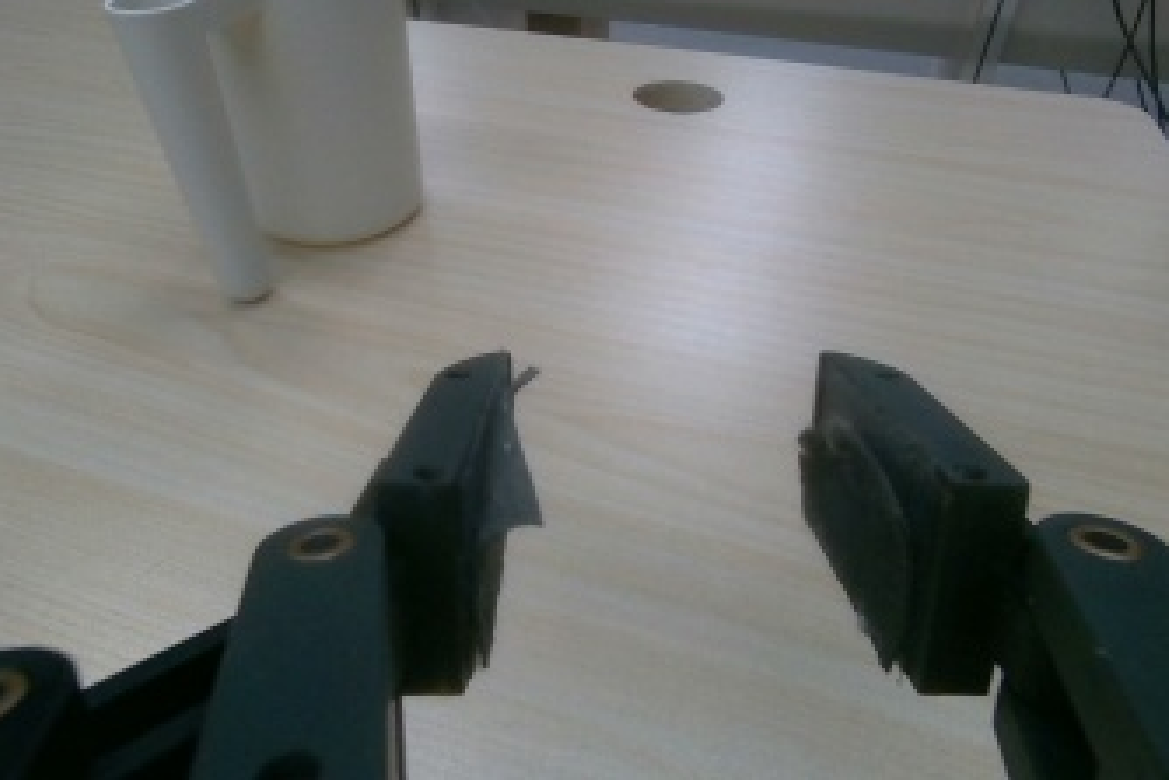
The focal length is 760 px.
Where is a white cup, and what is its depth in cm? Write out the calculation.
Pixel: (264, 36)
Edge pixels: (162, 146), (404, 44)
Size in pixels = √((404 − 162)² + (146 − 44)²) = 263 px
Actual size ≈ 8.9 cm
Depth = focal length × actual size ÷ size in pixels = 760 × 8.9 ÷ 263 = 25.7 cm
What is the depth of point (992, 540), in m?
0.070
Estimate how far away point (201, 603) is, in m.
0.175
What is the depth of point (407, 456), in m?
0.076
